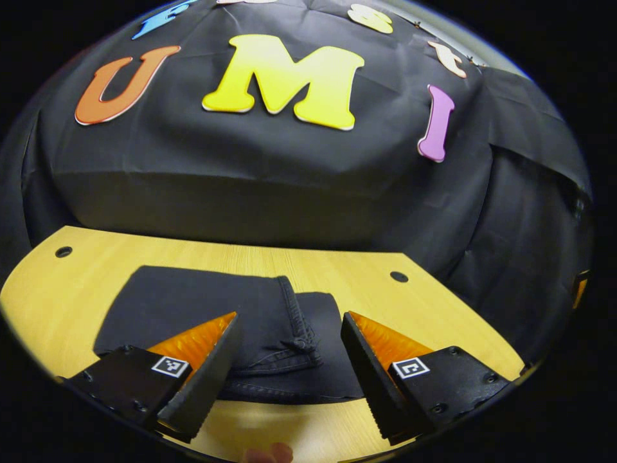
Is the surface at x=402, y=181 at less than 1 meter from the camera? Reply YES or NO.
YES
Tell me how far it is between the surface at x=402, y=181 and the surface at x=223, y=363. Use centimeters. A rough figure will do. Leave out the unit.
56
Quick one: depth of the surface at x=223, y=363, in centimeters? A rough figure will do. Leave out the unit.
9
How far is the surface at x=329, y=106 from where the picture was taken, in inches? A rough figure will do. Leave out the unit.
14
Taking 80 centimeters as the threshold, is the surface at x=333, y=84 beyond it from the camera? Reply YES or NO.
NO
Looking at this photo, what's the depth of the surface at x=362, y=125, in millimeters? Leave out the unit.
398
